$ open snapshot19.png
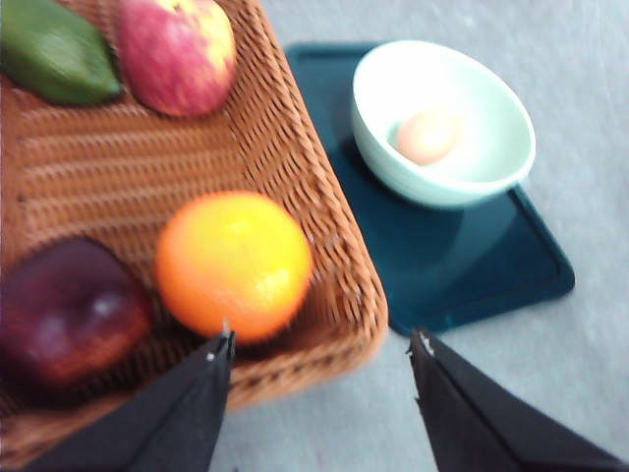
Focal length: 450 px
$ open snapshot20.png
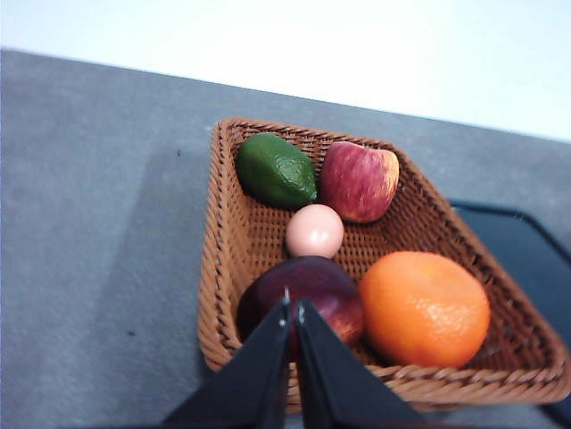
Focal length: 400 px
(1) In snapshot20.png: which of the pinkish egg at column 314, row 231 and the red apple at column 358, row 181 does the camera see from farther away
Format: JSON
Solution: {"answer": "red apple"}
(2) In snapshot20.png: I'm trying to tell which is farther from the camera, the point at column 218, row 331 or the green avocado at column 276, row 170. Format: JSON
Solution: {"answer": "green avocado at column 276, row 170"}
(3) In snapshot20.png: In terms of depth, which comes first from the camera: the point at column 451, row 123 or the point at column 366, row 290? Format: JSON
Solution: {"answer": "point at column 366, row 290"}
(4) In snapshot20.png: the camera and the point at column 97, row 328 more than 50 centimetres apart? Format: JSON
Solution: {"answer": false}
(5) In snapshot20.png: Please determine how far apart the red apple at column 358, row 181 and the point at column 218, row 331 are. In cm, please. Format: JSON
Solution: {"answer_cm": 19.9}
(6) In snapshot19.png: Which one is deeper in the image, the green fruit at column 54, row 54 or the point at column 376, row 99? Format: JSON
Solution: {"answer": "point at column 376, row 99"}
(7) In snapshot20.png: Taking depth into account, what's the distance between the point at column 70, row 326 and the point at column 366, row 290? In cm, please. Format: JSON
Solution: {"answer_cm": 17.5}
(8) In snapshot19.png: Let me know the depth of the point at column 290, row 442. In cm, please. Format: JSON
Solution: {"answer_cm": 23.7}
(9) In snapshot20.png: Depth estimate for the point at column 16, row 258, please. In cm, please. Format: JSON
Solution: {"answer_cm": 27.2}
